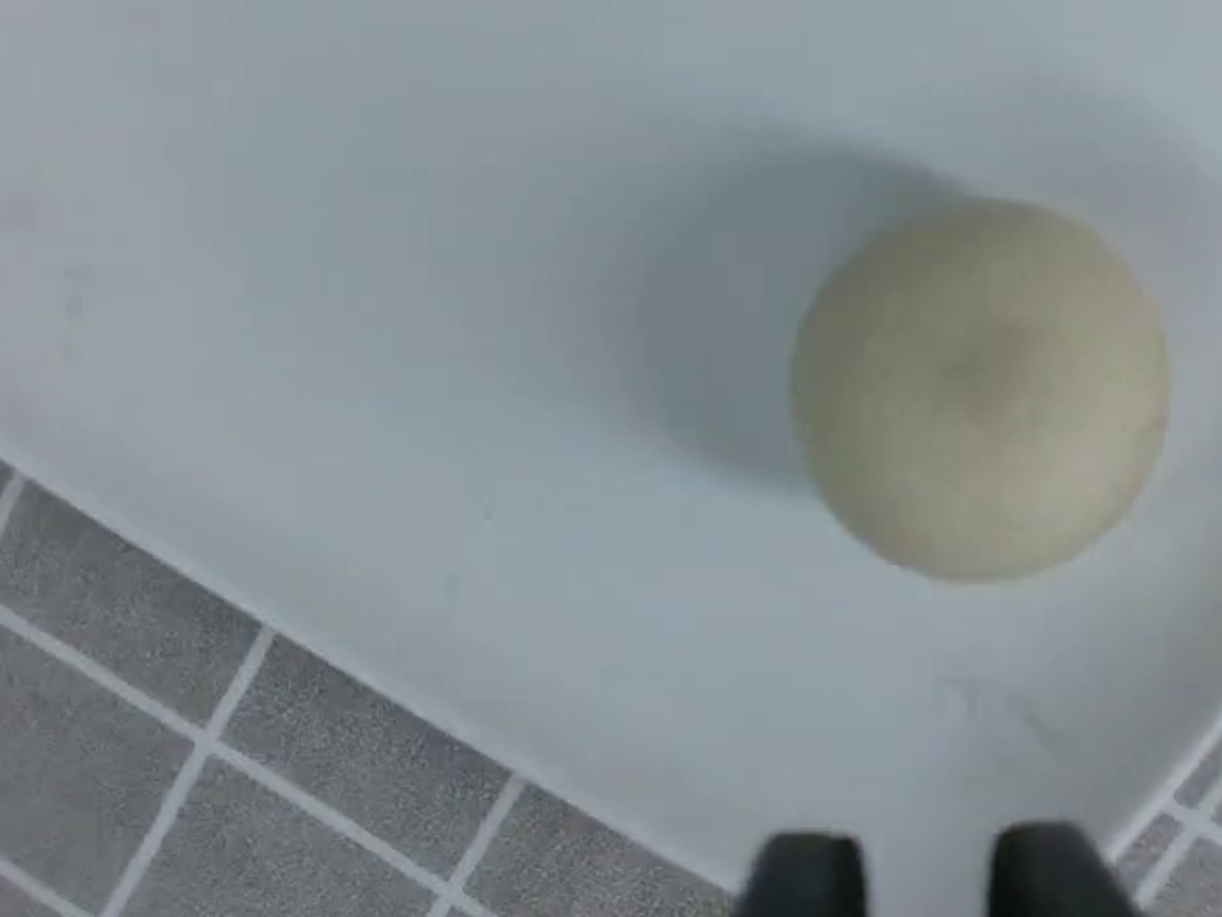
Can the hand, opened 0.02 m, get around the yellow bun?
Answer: No.
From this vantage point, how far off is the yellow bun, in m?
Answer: 0.239 m.
